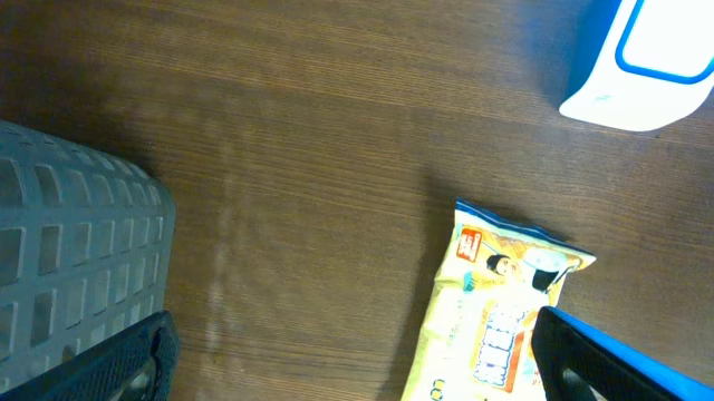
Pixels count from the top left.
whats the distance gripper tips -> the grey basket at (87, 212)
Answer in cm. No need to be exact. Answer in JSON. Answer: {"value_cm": 19}
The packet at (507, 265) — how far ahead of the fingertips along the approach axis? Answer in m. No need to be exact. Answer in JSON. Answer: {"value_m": 0.18}
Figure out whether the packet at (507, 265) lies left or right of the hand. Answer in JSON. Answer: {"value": "right"}
